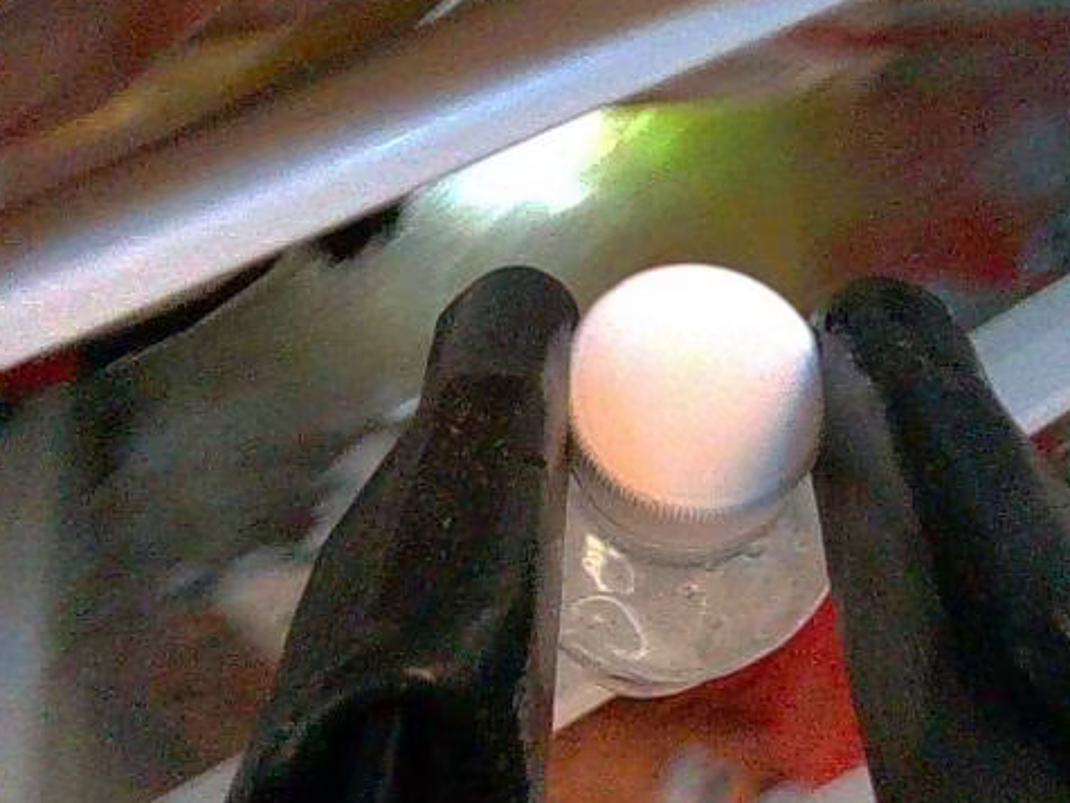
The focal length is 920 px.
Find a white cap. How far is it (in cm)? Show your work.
Location: (693, 358)
Edges: (695, 266), (695, 554)
Apparent size = 554 − 266 = 288 px
Physical size ≈ 3.0 cm
Depth = focal length × physical size / apparent size = 920 × 3.0 / 288 = 9.6 cm
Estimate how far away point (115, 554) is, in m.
0.198
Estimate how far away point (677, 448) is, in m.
0.088
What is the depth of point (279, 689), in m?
0.059
